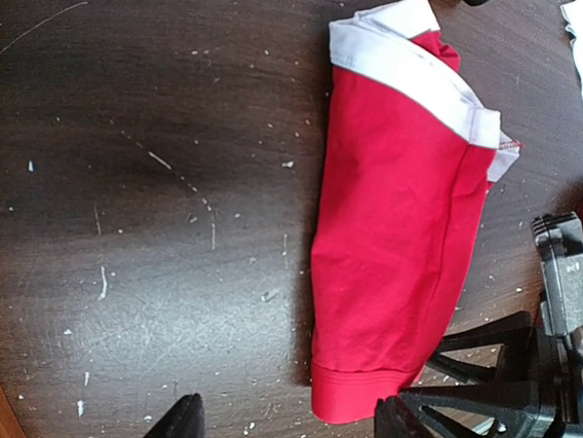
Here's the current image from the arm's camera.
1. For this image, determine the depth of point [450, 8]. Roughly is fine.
19 cm
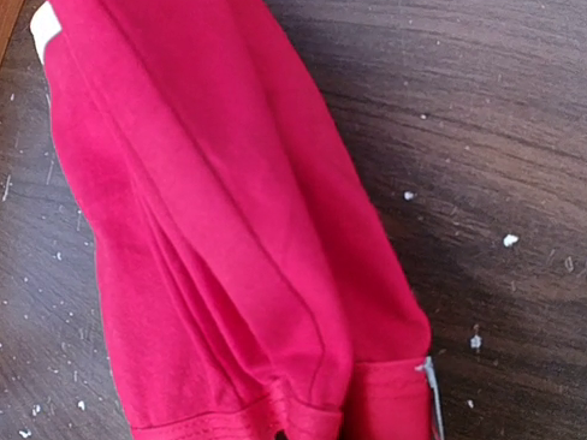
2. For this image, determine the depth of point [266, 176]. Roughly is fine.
9 cm
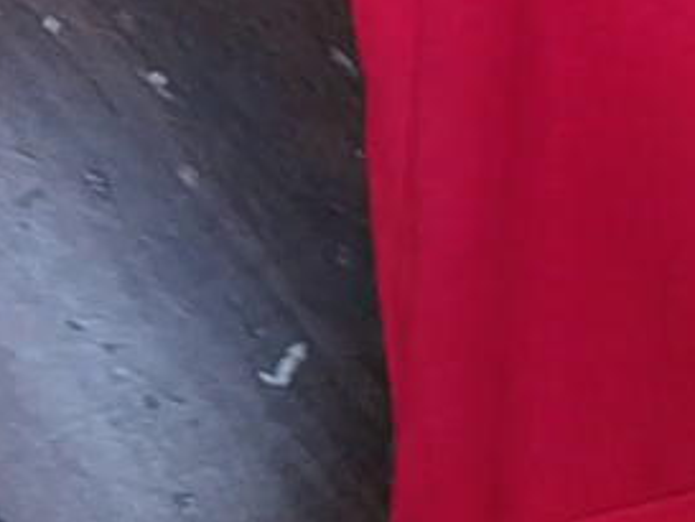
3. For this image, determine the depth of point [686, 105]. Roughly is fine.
12 cm
